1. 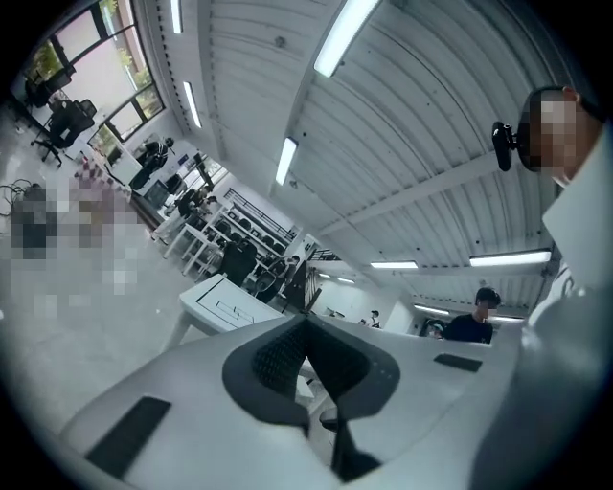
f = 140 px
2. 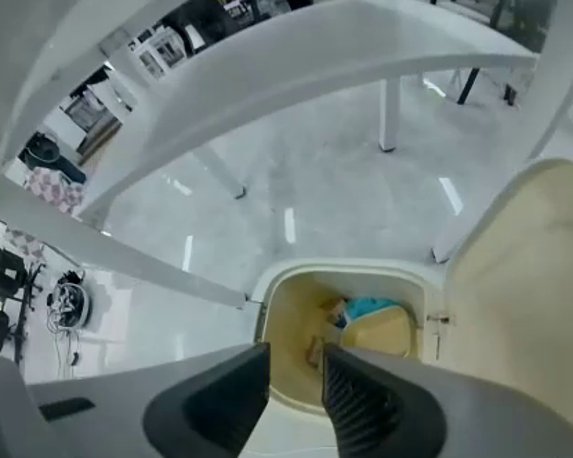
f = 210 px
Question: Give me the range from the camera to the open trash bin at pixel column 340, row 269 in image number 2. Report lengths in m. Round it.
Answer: 0.3

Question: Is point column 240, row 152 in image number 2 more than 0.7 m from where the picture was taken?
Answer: yes

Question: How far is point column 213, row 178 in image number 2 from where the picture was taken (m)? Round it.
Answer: 1.1

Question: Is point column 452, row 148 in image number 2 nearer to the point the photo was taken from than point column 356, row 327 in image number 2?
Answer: no

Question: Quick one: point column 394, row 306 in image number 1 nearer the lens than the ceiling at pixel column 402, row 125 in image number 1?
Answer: no

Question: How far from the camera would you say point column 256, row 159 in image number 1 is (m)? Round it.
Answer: 3.1

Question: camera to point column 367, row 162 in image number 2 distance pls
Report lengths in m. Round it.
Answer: 0.8

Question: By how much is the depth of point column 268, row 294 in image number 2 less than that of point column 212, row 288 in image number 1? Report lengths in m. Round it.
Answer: 0.3

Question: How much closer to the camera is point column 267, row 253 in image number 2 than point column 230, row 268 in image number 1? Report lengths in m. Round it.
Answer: 0.9

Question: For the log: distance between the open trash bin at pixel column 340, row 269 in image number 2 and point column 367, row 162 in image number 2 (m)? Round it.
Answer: 0.7

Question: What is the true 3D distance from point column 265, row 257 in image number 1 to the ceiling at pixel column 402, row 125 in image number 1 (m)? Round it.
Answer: 3.6

